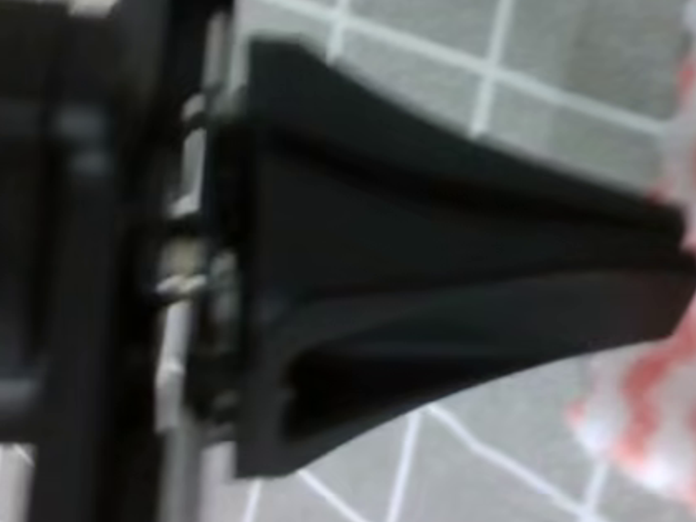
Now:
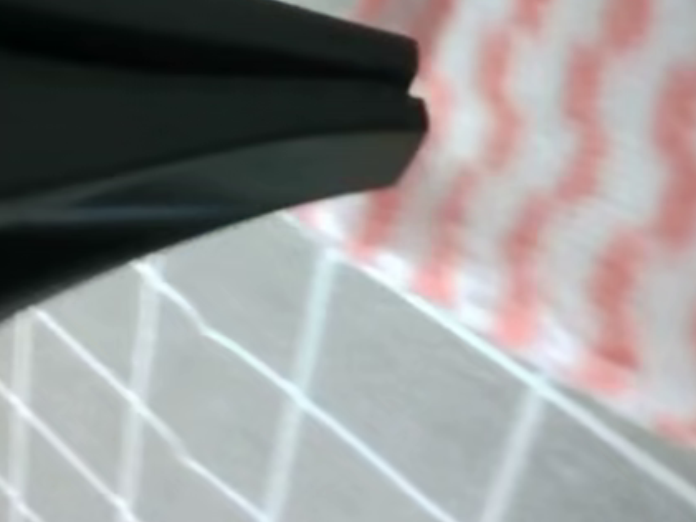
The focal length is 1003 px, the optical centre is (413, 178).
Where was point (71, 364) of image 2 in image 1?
out of view
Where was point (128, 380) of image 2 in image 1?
out of view
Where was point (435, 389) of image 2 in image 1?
out of view
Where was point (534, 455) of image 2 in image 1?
out of view
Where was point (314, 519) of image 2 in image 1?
out of view
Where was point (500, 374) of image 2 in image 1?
out of view
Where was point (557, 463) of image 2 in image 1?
out of view
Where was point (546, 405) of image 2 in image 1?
out of view
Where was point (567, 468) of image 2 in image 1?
out of view
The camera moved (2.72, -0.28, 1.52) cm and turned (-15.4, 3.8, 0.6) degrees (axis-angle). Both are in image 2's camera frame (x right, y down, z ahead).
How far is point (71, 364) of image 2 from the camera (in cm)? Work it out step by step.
Same point in image 1: out of view, so can't triangulate
Depth by eye ≈ 28.2 cm
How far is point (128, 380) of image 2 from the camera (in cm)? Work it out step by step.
Same point in image 1: out of view, so can't triangulate
Depth by eye ≈ 26.5 cm
